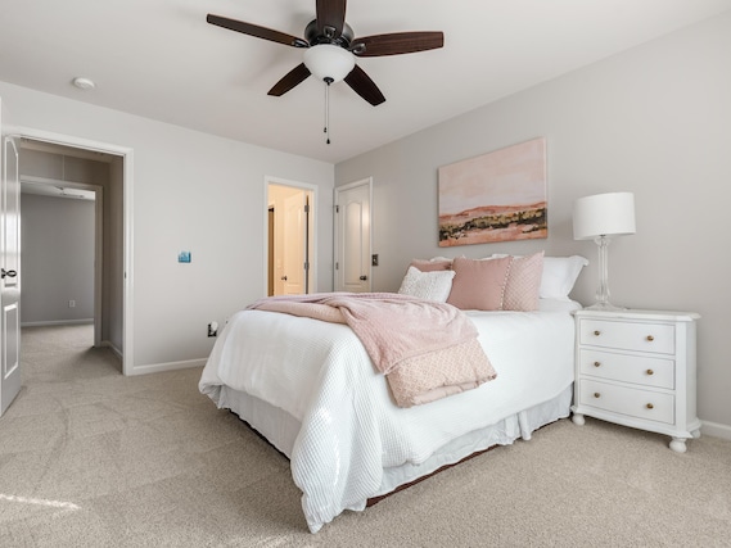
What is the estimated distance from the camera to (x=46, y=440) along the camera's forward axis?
2.23m

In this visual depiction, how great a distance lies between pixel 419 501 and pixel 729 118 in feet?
8.87

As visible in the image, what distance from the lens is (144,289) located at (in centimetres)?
391

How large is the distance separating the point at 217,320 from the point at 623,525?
394cm

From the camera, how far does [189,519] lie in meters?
1.49

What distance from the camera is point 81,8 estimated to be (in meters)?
2.33

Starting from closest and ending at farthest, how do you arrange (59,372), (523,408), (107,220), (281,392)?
(281,392) < (523,408) < (59,372) < (107,220)

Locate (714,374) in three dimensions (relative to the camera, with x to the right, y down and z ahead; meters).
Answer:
(2.07, 0.59, 2.30)

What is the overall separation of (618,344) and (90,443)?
3062 mm

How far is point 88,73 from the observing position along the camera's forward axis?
307cm

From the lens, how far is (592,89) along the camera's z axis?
2824mm

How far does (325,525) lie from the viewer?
145 cm

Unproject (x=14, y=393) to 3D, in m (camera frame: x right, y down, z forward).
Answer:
(-2.64, 0.90, 2.99)

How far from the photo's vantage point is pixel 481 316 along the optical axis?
2.31 m

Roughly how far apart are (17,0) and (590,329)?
3891mm

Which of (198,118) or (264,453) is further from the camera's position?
(198,118)

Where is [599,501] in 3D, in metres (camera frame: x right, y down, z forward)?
(0.96, 0.93, 1.60)

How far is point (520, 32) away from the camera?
248 cm

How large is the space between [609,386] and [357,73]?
97.0 inches

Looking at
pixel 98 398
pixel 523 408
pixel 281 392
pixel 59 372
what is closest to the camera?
pixel 281 392

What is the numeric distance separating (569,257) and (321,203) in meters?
3.28

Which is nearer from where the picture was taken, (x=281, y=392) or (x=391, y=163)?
(x=281, y=392)

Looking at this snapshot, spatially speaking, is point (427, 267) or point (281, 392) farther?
point (427, 267)
